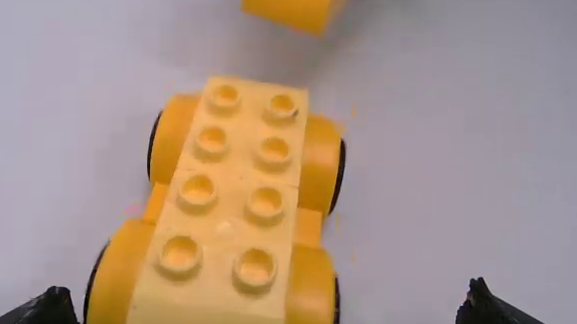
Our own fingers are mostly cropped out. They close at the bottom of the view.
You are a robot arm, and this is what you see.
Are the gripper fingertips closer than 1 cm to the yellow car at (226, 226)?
No.
